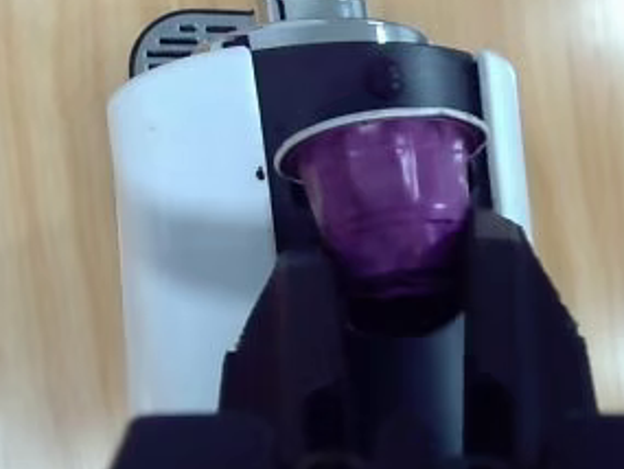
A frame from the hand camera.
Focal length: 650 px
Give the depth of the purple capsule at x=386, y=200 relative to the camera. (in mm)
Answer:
106 mm
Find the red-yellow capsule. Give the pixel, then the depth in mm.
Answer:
Not in the image
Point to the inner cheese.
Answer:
Not in view
